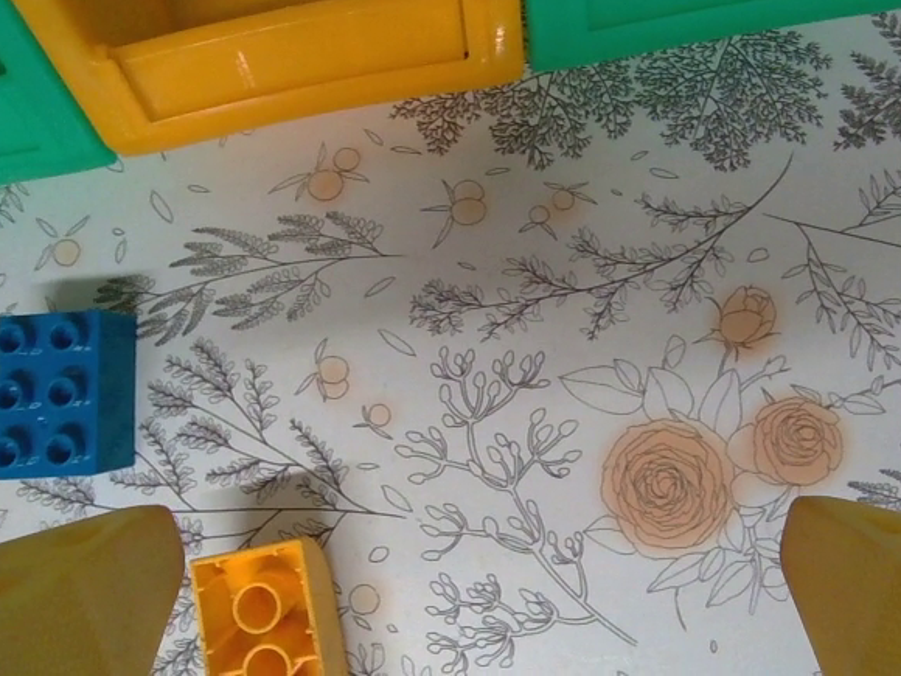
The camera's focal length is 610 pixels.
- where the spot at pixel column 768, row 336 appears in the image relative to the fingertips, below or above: above
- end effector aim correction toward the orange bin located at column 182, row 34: 8 centimeters to the left and 7 centimeters up
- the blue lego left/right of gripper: left
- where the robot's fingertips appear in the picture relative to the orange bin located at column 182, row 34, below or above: below
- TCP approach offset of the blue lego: 8 centimeters
